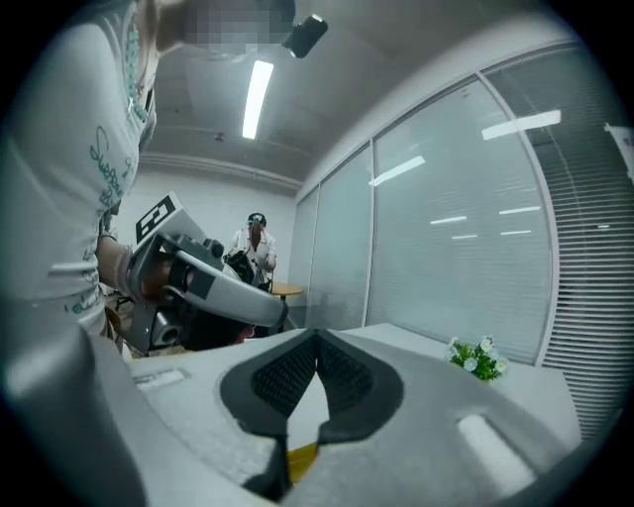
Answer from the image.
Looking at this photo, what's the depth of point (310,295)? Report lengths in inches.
80.7

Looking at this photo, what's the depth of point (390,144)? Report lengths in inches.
41.8

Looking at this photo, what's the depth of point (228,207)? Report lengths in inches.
111.4

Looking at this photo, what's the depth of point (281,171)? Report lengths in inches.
123.4

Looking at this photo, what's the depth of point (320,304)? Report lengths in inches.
70.3

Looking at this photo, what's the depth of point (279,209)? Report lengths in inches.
127.2

